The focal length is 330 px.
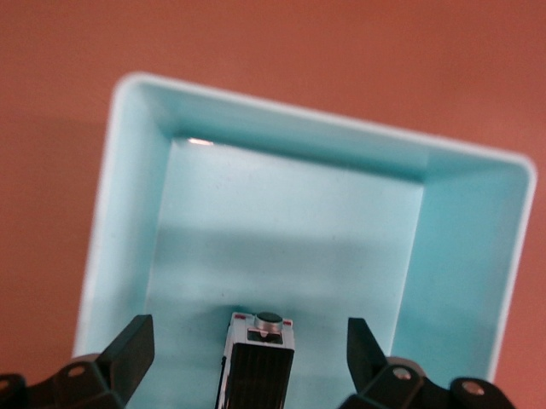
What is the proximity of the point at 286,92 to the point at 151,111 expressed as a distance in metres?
0.117

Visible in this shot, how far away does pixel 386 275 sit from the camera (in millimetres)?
292

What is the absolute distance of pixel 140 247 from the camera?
0.232m

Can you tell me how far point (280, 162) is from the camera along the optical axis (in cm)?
27.4

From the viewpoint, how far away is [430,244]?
271 millimetres

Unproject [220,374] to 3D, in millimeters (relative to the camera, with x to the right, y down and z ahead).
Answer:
(-46, 143, 278)

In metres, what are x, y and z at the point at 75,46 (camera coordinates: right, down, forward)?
(-0.152, -0.122, 0.249)

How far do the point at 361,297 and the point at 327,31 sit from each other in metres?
0.230

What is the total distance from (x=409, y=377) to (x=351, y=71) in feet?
0.801

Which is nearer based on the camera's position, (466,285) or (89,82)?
(466,285)

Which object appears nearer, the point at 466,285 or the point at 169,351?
the point at 466,285

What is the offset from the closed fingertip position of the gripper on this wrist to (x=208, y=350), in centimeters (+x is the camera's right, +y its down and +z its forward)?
(-4.5, 6.2, 11.2)

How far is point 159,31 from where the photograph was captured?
0.256 metres

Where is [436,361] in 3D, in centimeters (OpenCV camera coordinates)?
(11.9, 11.5, 24.1)

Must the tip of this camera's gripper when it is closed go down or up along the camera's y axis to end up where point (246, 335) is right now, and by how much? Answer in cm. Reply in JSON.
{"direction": "down", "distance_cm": 3.4}

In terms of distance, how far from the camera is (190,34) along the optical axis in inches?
10.23

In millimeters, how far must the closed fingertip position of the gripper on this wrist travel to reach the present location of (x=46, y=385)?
86

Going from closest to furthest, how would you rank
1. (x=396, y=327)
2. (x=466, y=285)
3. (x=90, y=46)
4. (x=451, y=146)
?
(x=451, y=146) → (x=466, y=285) → (x=90, y=46) → (x=396, y=327)

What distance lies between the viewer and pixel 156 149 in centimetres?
23.2

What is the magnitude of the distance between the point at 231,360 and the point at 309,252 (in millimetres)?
105

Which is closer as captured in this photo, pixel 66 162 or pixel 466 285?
pixel 466 285

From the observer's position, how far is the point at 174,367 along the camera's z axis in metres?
0.273

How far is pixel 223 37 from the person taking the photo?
0.263 meters

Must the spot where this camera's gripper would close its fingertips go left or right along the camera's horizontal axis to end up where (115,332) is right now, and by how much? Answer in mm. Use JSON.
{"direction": "left", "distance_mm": 92}

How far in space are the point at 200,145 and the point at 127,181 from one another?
0.087 m

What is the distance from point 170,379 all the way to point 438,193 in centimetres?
27.1

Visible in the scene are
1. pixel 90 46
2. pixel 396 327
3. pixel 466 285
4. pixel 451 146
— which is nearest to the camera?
pixel 451 146
